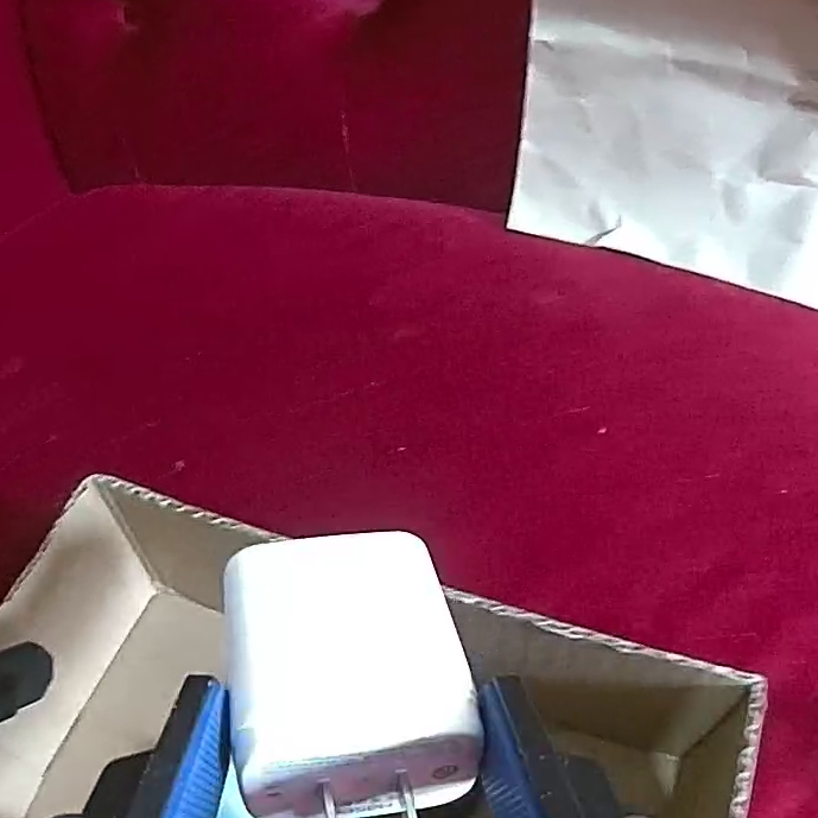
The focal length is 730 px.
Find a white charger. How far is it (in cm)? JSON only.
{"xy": [346, 666], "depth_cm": 12.0}
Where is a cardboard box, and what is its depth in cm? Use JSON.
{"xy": [121, 591], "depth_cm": 25.5}
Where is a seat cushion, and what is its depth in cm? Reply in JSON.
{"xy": [622, 446], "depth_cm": 29.2}
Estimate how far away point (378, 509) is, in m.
0.29
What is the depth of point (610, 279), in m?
0.36
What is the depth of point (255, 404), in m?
0.33
